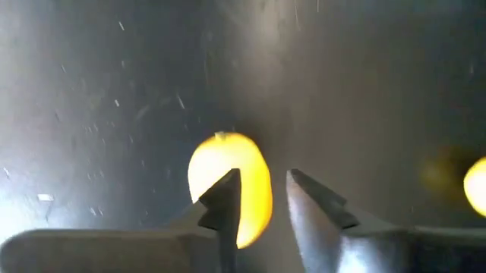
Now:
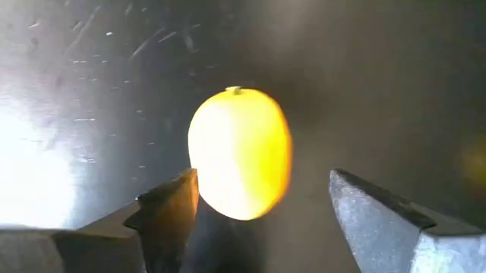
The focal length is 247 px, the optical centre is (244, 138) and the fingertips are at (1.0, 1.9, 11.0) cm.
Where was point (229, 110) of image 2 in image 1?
[220, 154]
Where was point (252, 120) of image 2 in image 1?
[236, 158]
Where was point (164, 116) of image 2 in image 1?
[163, 165]
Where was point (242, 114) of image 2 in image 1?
[230, 156]
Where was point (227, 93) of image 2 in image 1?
[216, 140]
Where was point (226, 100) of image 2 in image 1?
[217, 146]
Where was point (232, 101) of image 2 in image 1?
[222, 147]
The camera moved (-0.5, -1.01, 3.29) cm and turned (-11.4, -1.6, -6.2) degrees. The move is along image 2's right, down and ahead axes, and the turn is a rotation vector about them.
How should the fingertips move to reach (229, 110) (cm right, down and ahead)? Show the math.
Same point in image 1: (220, 154)
Lens distortion: small
With the camera's turn undone = (220, 154) rotated by (11.4, 1.6, 6.2) degrees = (228, 102)
Parallax in y = 102 − 110 = -8 px, too small to triangulate
Depth by eye ≈ 11.8 cm
Right of the camera = (x − centre x) × depth ÷ focal length = (229 − 244) × 11.8 ÷ 247 = -0.7 cm
Down from the camera = (y − centre y) × depth ÷ focal length = (110 − 138) × 11.8 ÷ 247 = -1.3 cm
From the fingertips = (right, down, depth) − fingertips = (-0.7, -1.3, 11.8) − (1.0, 1.9, 11.0) = (-1.7, -3.2, 0.8) cm
Between the fingers? no
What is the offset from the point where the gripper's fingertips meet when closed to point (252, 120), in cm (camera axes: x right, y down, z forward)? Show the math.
Same point in image 1: (236, 158)
Lens distortion: small
With the camera's turn undone = (236, 158) rotated by (11.4, 1.6, 6.2) degrees = (243, 108)
Parallax in y = 108 − 120 = -12 px
Pixels from centre = 108 − 138 = -30 px
Depth = (focal length × move down − pixels from centre × move ahead) ÷ parallax = (247 × (-1.01) − (-30) × 3.29) ÷ (-12) = (-249.47 − (-98.7)) ÷ (-12) = -150.77 ÷ (-12) = 12.6 cm
Right of the camera = (x − centre x) × depth ÷ focal length = (252 − 244) × 12.6 ÷ 247 = 0.4 cm
Down from the camera = (y − centre y) × depth ÷ focal length = (120 − 138) × 12.6 ÷ 247 = -0.9 cm
From the fingertips = (right, down, depth) − fingertips = (0.4, -0.9, 12.6) − (1.0, 1.9, 11.0) = (-0.6, -2.8, 1.6) cm
Between the fingers? no
